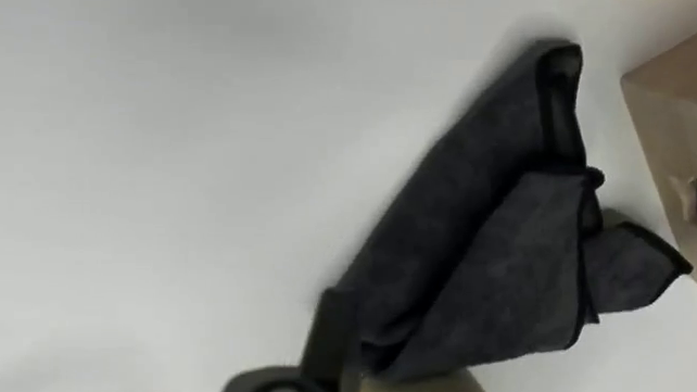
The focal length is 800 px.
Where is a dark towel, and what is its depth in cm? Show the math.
Position in the image: (488, 269)
Opposite edges: (437, 141), (544, 351)
Size in the image = √((544 − 437)² + (351 − 141)²) = 236 px
True size ≈ 12.4 cm
Distance = focal length × true size / size in the image = 800 × 12.4 / 236 = 42.0 cm
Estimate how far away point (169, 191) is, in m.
0.379
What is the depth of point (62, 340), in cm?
38.7
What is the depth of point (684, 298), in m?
0.489
